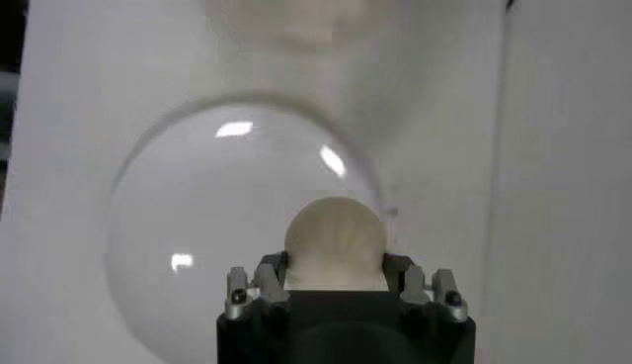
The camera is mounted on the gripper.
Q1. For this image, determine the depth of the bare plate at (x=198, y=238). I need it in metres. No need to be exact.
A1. 0.38 metres.

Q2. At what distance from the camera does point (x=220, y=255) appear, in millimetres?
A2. 383 millimetres.

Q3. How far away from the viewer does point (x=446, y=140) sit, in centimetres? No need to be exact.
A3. 45 centimetres.

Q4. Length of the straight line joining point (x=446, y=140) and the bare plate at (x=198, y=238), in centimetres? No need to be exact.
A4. 35 centimetres.

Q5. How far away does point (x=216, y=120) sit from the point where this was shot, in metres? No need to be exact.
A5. 0.37 metres.

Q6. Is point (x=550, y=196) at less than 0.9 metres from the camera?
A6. Yes.

